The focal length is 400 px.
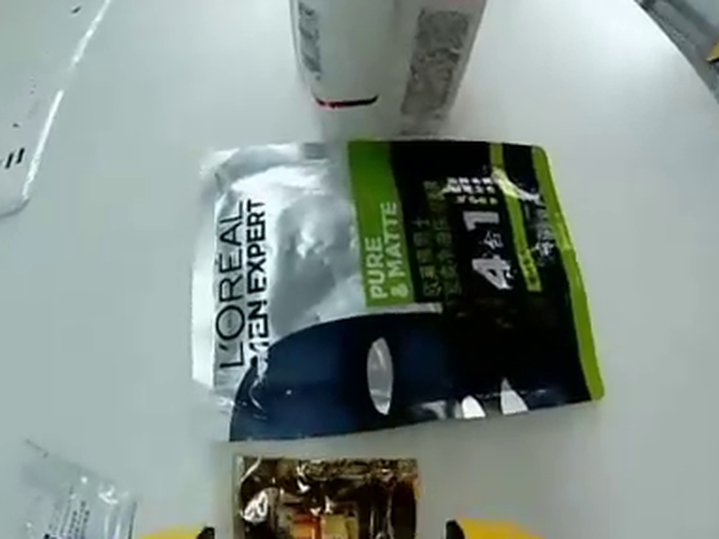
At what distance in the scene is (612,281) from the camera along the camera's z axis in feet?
0.522

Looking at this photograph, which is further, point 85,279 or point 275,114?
point 275,114

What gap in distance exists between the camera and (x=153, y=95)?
0.185 m

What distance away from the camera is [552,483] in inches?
4.88

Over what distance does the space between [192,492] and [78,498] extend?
0.174 feet

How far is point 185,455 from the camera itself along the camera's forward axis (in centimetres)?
11.9

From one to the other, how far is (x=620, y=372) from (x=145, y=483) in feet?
0.651

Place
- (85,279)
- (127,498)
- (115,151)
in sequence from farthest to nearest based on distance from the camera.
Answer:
1. (115,151)
2. (85,279)
3. (127,498)

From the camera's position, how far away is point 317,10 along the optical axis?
10.4 cm

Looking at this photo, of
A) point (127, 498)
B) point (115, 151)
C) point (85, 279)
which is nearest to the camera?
point (127, 498)

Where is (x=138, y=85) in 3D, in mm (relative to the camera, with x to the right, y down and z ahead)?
(-122, -114, 189)

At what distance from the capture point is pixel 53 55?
0.214 metres

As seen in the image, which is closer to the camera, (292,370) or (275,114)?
(292,370)

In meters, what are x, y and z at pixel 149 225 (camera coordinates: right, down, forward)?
(-0.088, -0.022, 0.153)

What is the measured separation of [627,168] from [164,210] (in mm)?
243

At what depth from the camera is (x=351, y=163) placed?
165 mm

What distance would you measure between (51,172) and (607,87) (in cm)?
34.8

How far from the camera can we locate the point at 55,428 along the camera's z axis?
0.117m

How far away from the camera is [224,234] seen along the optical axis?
152 millimetres

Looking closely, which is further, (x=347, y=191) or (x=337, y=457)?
(x=347, y=191)

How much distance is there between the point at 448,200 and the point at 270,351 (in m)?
0.092

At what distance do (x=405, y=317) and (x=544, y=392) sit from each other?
61 millimetres

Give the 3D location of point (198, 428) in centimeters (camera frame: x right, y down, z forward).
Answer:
(-5.6, 5.4, 12.3)
